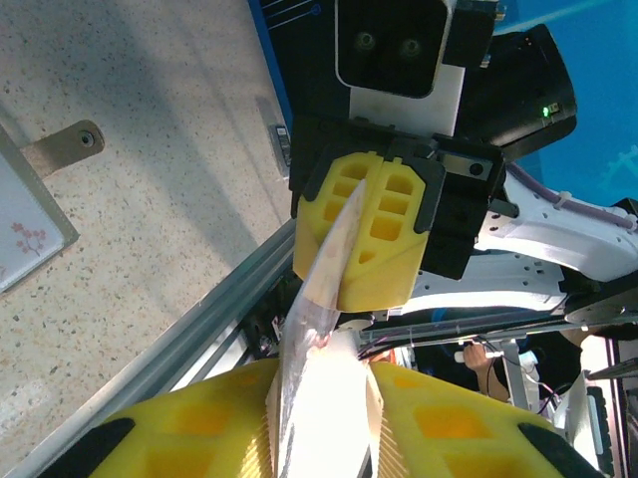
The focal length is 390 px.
Prompt: Camera-to-surface at <271, 420> range, in inches?
Response: Around 2.9 inches

Prompt: Please estimate how far the surface at <271, 420> lies from the surface at <27, 147>. Give it in inches.
Response: Around 9.9 inches

Prompt: I'd like the distance from the camera to the surface at <582, 23>. Give it in inches.
Response: Around 21.8 inches

